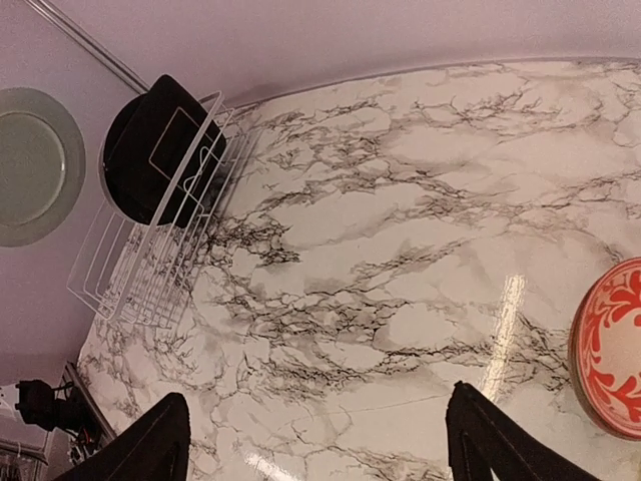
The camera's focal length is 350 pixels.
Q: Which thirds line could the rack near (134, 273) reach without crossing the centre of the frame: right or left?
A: Left
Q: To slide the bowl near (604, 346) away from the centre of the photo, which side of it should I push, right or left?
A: Left
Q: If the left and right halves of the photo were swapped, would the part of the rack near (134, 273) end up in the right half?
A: Yes
